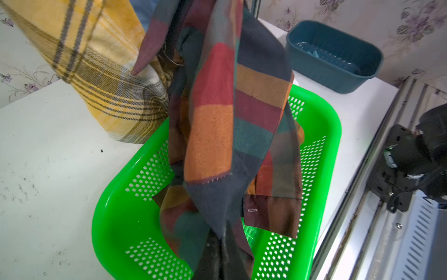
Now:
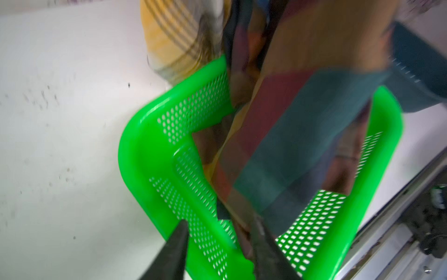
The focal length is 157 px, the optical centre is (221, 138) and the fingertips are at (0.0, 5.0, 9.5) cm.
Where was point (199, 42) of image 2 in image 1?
[149, 108]
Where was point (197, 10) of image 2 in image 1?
[137, 91]
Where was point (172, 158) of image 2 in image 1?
[152, 213]
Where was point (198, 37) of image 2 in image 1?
[145, 106]
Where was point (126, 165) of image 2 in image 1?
[101, 246]
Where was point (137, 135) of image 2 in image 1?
[107, 213]
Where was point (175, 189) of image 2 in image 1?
[159, 244]
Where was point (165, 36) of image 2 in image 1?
[116, 118]
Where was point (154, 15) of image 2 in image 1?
[100, 109]
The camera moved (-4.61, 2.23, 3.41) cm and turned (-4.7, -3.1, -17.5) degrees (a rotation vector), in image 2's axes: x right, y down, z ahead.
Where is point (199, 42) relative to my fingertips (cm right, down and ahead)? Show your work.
In image 1: (149, 108)
Lens distortion: small, but non-square pixels can throw off triangulation
Depth by eye ≈ 17.8 cm
Right of the camera ≈ -2.4 cm
Down from the camera ≈ -10.1 cm
Offset = (right, down, depth) - fingertips = (-2.4, -10.1, 17.8) - (0.0, 5.0, 9.5) = (-2.4, -15.1, 8.3) cm
Would the fingertips close on that exact spot? no
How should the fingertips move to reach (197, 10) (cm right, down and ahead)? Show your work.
In image 1: (137, 91)
Lens distortion: small, but non-square pixels can throw off triangulation
Depth by eye ≈ 14.3 cm
Right of the camera ≈ -2.2 cm
Down from the camera ≈ -10.9 cm
Offset = (right, down, depth) - fingertips = (-2.2, -10.9, 14.3) - (0.0, 5.0, 9.5) = (-2.2, -15.9, 4.8) cm
Would the fingertips close on that exact spot? no
